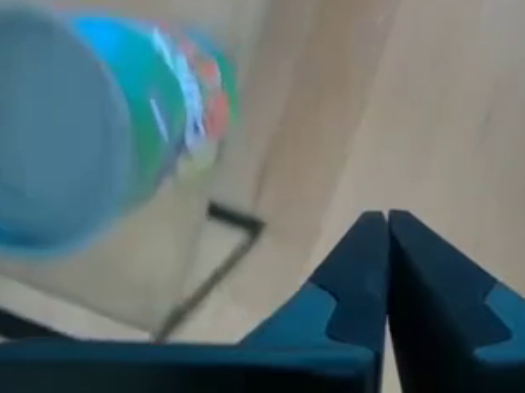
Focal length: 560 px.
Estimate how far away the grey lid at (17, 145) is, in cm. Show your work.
Physical size: about 6.1 cm
Endpoints: (17, 4), (17, 252)
Apparent size = 252 - 4 = 248 px
Depth = focal length * physical size / apparent size = 560 * 6.1 / 248 = 13.8 cm
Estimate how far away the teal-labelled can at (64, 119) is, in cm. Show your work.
Physical size: about 6.0 cm
Endpoints: (44, 254), (81, 14)
Apparent size = sqrt((81 - 44)^2 + (254 - 14)^2) = 243 px
Depth = focal length * physical size / apparent size = 560 * 6.0 / 243 = 13.8 cm
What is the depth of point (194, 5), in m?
0.210
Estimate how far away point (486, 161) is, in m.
0.352
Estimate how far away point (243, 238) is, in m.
0.381
